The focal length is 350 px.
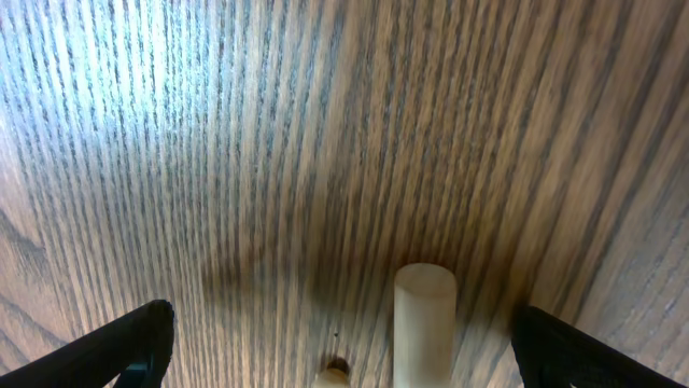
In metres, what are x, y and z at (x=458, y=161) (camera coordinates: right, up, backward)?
(0.026, 0.008, -0.082)

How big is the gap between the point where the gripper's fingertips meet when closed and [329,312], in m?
0.008

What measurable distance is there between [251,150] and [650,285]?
108 mm

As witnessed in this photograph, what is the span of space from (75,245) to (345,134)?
88 mm

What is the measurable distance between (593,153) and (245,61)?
0.267ft

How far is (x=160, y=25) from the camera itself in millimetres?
77

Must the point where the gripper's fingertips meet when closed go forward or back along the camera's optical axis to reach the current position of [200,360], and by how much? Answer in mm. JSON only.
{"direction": "forward", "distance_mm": 20}

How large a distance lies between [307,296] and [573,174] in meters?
0.075

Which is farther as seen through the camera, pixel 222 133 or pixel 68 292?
pixel 68 292

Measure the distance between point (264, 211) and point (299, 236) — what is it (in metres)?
0.011

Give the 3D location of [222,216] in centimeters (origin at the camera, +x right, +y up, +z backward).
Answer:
(-3.3, -0.6, -9.4)

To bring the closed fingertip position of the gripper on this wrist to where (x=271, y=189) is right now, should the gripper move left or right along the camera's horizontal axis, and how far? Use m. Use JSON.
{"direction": "left", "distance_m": 0.018}

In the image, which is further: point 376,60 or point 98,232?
point 98,232

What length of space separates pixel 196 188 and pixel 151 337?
1.50 inches

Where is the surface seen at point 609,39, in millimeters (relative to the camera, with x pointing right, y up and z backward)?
(53, 31, -70)

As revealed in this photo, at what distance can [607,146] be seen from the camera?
0.077 metres

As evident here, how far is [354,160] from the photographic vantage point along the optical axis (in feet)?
0.276

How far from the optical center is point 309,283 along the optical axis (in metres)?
0.099

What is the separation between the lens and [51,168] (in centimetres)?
9.4

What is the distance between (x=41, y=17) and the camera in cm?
7.9

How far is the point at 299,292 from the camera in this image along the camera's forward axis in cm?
10.1

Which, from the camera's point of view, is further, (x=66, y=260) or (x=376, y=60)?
(x=66, y=260)

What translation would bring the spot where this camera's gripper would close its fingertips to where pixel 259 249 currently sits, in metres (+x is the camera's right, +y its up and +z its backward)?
(-0.023, 0.019, -0.001)

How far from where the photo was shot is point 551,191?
82mm

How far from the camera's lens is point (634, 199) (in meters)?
0.081
